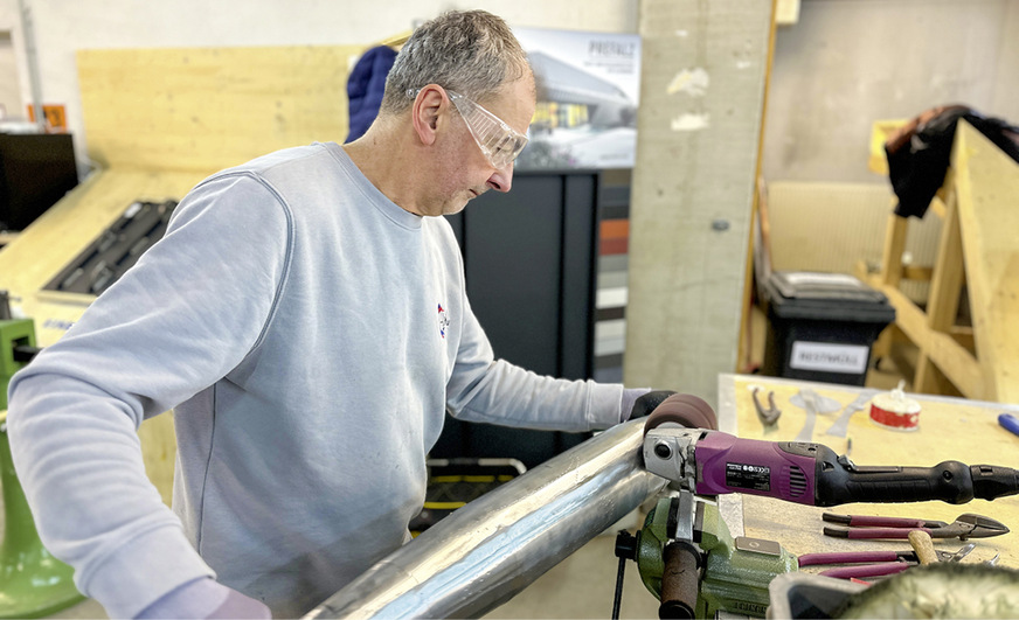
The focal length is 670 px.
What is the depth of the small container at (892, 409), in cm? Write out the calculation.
Opposite edges: (869, 407), (921, 407)
Real size across the view ≈ 10.6 cm
Apparent size = 921 - 869 = 52 px
Distance from the camera = focal length * real size / apparent size = 670 * 10.6 / 52 = 136.6 cm
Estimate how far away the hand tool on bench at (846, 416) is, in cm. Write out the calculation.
Opposite edges: (869, 389), (834, 436)
Real size across the view ≈ 12.5 cm
Apparent size = sqrt((869 - 834)^2 + (436 - 389)^2) = 59 px
Distance from the camera = focal length * real size / apparent size = 670 * 12.5 / 59 = 141.9 cm
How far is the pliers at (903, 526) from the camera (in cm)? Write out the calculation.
Opposite edges: (823, 526), (1007, 526)
Real size across the view ≈ 27.3 cm
Apparent size = 1007 - 823 = 184 px
Distance from the camera = focal length * real size / apparent size = 670 * 27.3 / 184 = 99.4 cm
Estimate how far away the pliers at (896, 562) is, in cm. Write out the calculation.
Opposite edges: (797, 565), (967, 555)
Real size across the view ≈ 23.5 cm
Apparent size = sqrt((967 - 797)^2 + (565 - 555)^2) = 170 px
Distance from the camera = focal length * real size / apparent size = 670 * 23.5 / 170 = 92.6 cm
